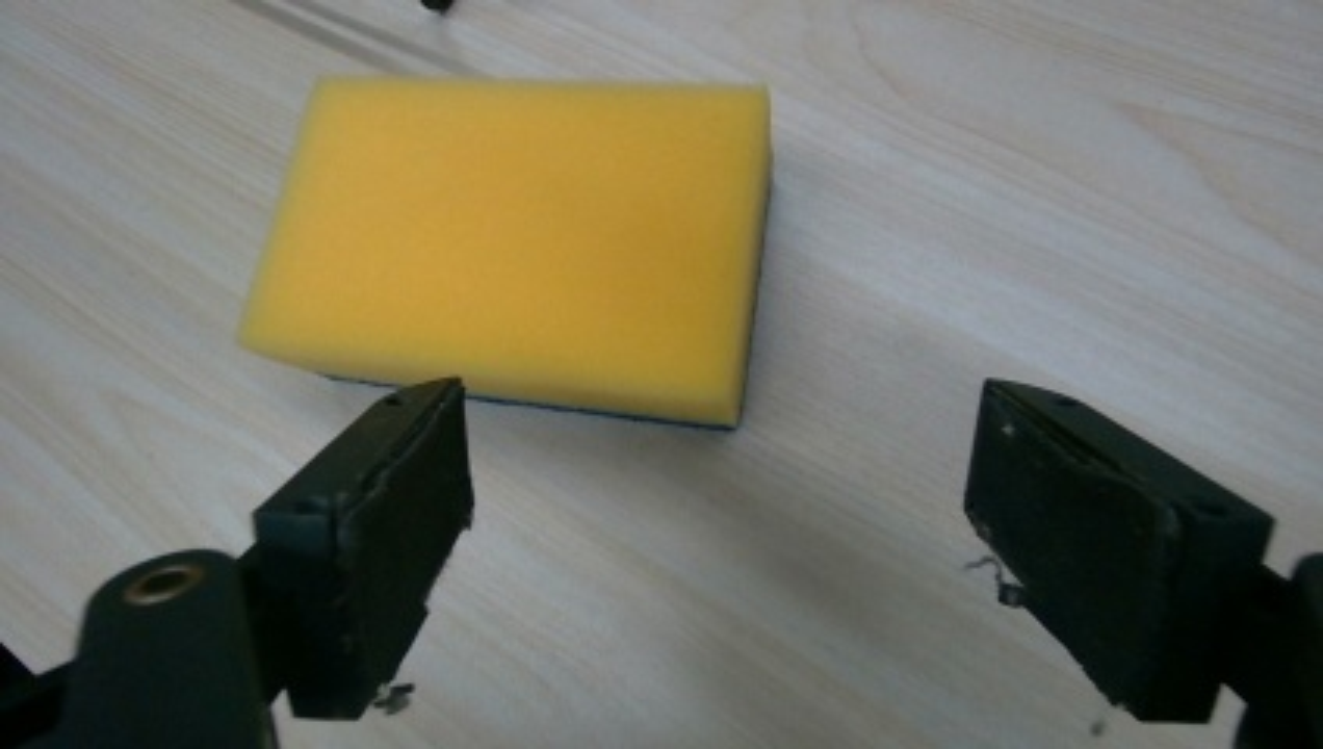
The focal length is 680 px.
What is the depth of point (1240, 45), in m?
0.161
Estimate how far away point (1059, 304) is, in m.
0.153
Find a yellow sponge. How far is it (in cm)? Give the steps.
Location: (516, 244)
Edge pixels: (487, 393), (526, 81)
Span in pixels = sqrt((526 - 487)^2 + (393 - 81)^2) = 314 px
Actual span ≈ 7.1 cm
Depth = focal length * actual span / span in pixels = 680 * 7.1 / 314 = 15.4 cm
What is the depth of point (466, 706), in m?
0.153
